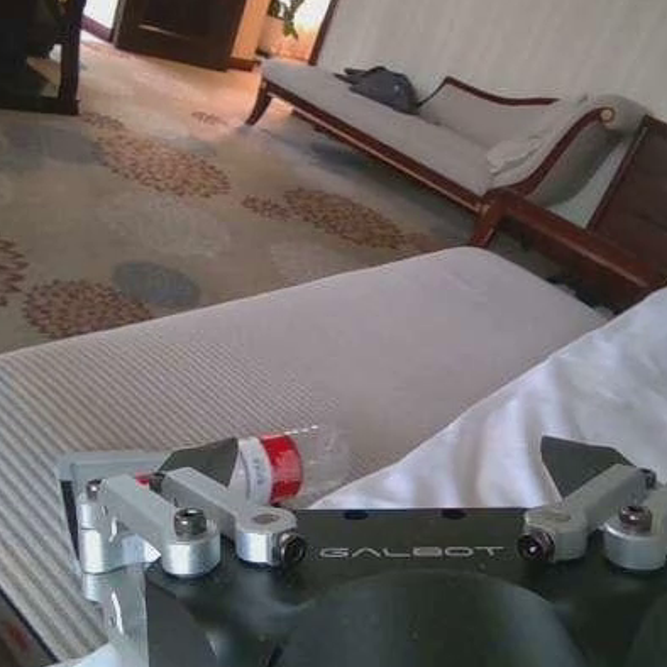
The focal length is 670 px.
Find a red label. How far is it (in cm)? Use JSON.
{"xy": [281, 451], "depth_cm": 61.7}
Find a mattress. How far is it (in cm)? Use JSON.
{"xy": [380, 352], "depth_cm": 100.5}
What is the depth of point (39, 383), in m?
0.678
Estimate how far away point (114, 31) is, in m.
4.181
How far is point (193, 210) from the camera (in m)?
2.409
